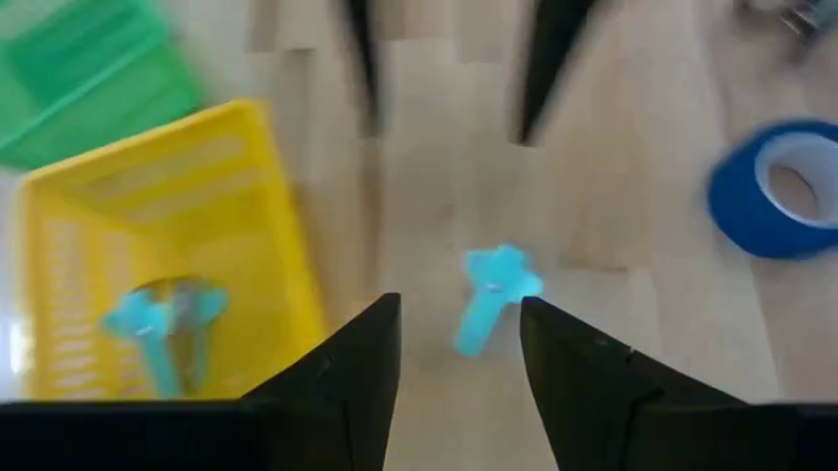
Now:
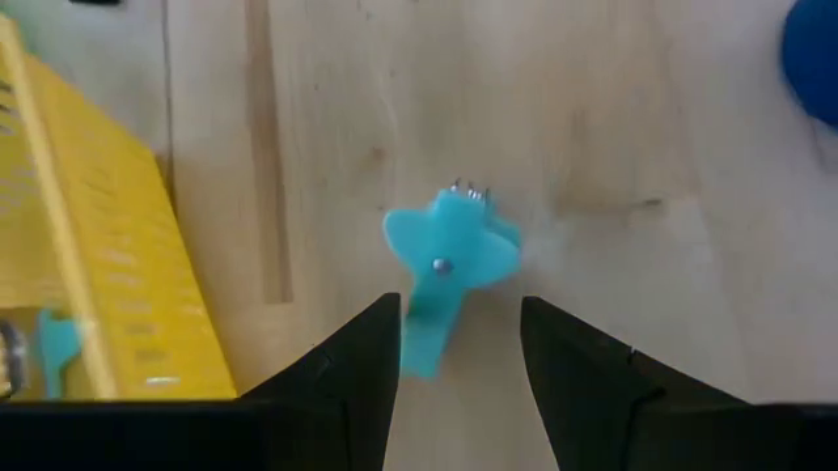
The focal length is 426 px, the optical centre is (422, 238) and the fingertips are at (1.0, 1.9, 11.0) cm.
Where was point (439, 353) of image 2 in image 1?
[484, 342]
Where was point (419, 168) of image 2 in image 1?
[475, 223]
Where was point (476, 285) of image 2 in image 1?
[513, 301]
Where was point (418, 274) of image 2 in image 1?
[479, 290]
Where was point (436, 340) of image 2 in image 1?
[487, 331]
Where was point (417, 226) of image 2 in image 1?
[488, 262]
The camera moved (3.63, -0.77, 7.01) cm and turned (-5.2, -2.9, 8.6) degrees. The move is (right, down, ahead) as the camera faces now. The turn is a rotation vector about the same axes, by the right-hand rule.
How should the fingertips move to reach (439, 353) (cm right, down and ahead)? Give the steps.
Same point in image 1: (484, 342)
Lens distortion: small
With the camera's turn undone = (484, 342) rotated by (5.2, 2.9, -8.6) degrees = (517, 291)
Shift in x = 517 - 439 = 78 px
Pixels from centre = 517 - 422 = 95 px
Depth = (focal length * move right - pixels from centre * move ahead) / shift = (426 * 3.63 - 95 * 7.01) / 78 = (1546.38 - 665.95) / 78 = 880.43 / 78 = 11.3 cm
Right of the camera = (x - centre x) * depth / focal length = (439 - 422) * 11.3 / 426 = 0.5 cm
Down from the camera = (y - centre y) * depth / focal length = (353 - 238) * 11.3 / 426 = 3.1 cm
From the fingertips = (right, down, depth) - fingertips = (0.5, 3.1, 11.3) - (1.0, 1.9, 11.0) = (-0.5, 1.2, 0.3) cm
Between the fingers? maybe
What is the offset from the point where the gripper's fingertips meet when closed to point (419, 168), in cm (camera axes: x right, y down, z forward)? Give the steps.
Same point in image 1: (475, 223)
Lens distortion: small
With the camera's turn undone = (475, 223) rotated by (5.2, 2.9, -8.6) degrees = (492, 174)
Shift in x = 492 - 419 = 73 px
Pixels from centre = 492 - 422 = 70 px
Depth = (focal length * move right - pixels from centre * move ahead) / shift = (426 * 3.63 - 70 * 7.01) / 73 = (1546.38 - 490.7) / 73 = 1055.68 / 73 = 14.5 cm
Right of the camera = (x - centre x) * depth / focal length = (419 - 422) * 14.5 / 426 = -0.1 cm
Down from the camera = (y - centre y) * depth / focal length = (168 - 238) * 14.5 / 426 = -2.4 cm
From the fingertips = (right, down, depth) - fingertips = (-0.1, -2.4, 14.5) - (1.0, 1.9, 11.0) = (-1.1, -4.3, 3.5) cm
Between the fingers? no
